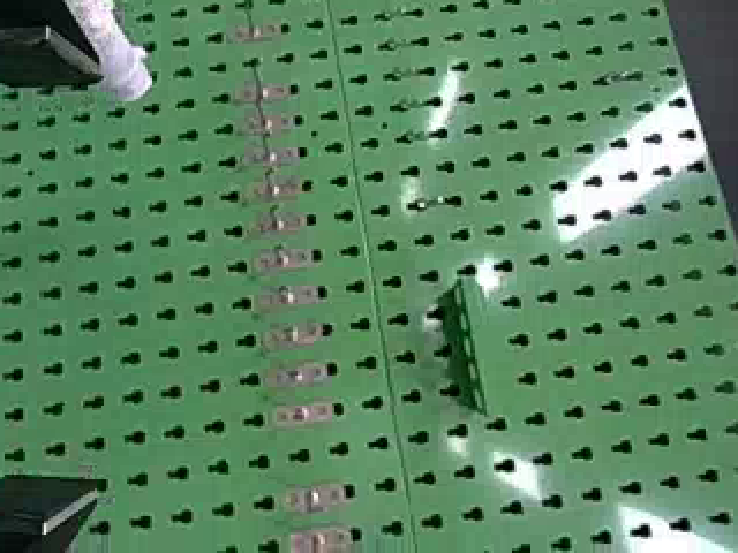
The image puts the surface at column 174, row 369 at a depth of 62.6cm.
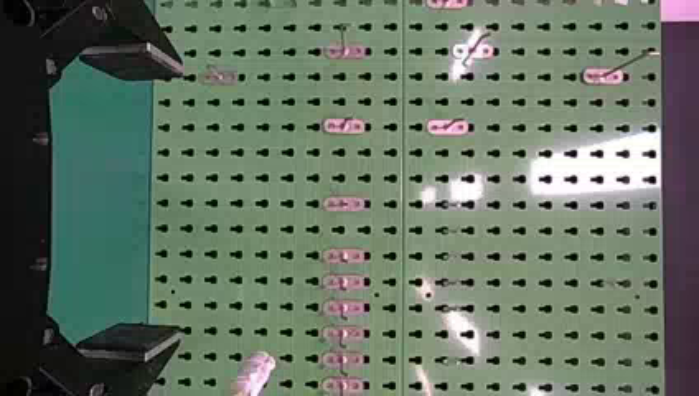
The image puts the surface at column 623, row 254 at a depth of 68.4cm.
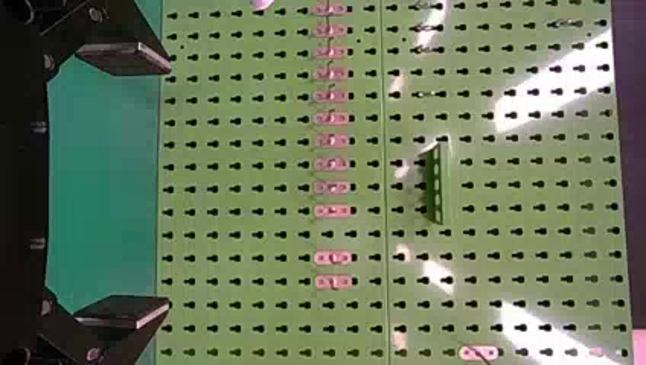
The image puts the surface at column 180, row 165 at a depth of 72.7cm.
